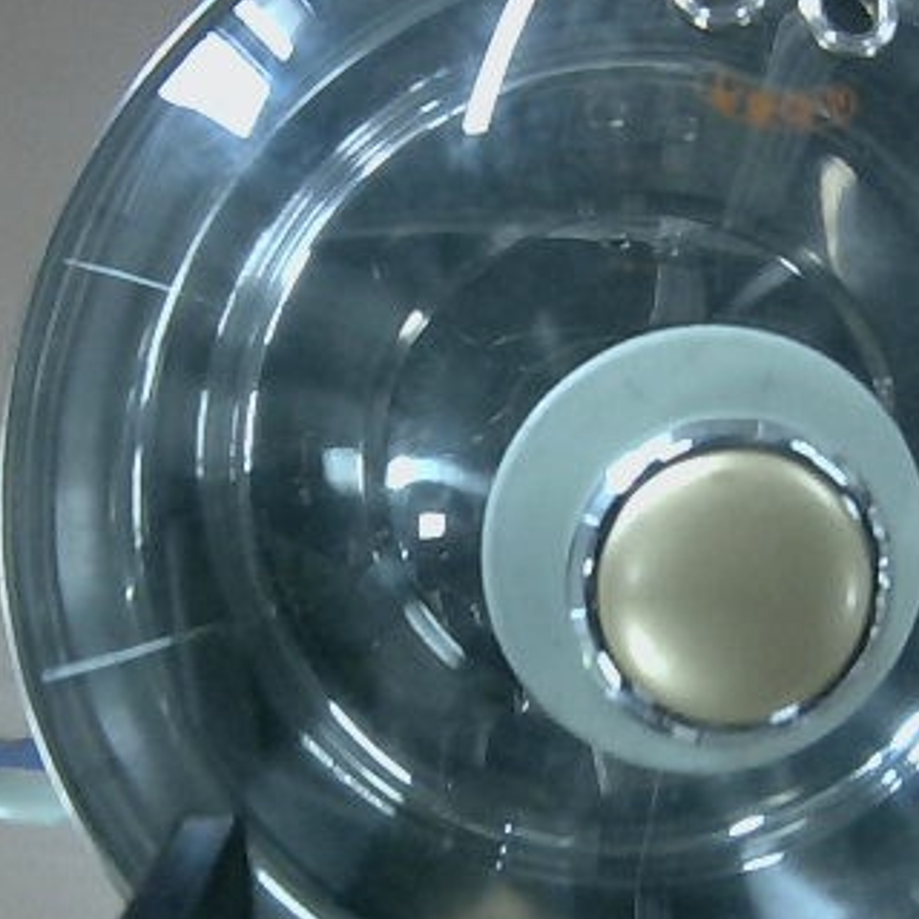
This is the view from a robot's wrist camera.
- Which vertical edge of the frame is the closest one to the lid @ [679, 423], left or right?
- right
- Someone facing the camera is told to glance toward the brass knob. With 12 o'clock straight ahead, should they glance nearer 3 o'clock or 9 o'clock?
- 9 o'clock
- Suppose someone pokes the brass knob so it slides right in the picture; does it go toward the centre or away from the centre of the frame?
- away from the centre
